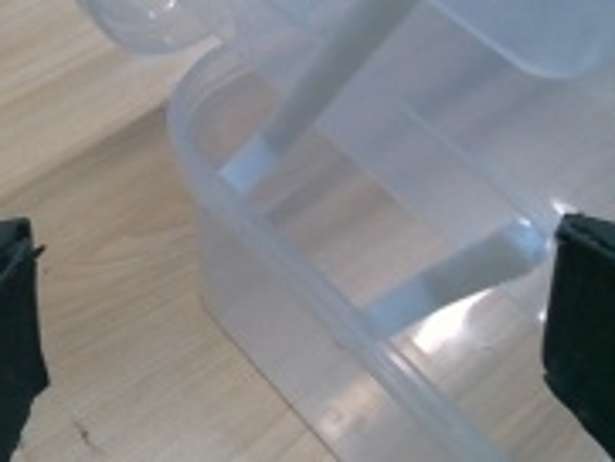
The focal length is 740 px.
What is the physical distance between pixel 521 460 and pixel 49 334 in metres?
0.184

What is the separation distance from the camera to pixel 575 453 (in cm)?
28.2

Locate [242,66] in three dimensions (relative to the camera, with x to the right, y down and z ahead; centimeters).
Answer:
(-2.2, -5.4, 24.0)

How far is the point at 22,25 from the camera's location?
0.381 m

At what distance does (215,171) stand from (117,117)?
15.7 centimetres

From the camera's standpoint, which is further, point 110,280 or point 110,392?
point 110,280

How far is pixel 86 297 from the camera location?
29.5 cm

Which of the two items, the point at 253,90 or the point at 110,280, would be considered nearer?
the point at 253,90

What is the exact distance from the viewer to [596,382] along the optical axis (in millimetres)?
96

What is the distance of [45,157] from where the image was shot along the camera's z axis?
1.092ft

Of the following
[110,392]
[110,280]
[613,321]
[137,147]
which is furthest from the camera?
[137,147]

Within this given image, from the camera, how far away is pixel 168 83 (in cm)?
36.7

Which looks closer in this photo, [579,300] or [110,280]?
[579,300]

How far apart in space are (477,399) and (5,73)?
0.889ft

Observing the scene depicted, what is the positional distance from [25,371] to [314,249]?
0.233 meters

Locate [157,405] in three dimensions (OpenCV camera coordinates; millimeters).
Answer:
(-57, 66, 274)

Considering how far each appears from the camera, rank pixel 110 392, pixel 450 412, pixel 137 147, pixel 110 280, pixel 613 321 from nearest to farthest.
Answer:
pixel 613 321, pixel 450 412, pixel 110 392, pixel 110 280, pixel 137 147

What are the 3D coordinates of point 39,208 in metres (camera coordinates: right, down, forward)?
(-0.120, -0.010, 0.317)

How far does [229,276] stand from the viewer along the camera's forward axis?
292 millimetres

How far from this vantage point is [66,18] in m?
0.387

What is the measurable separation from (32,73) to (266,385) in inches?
8.01

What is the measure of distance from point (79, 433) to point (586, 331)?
214 millimetres

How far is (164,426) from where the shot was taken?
27.0 centimetres
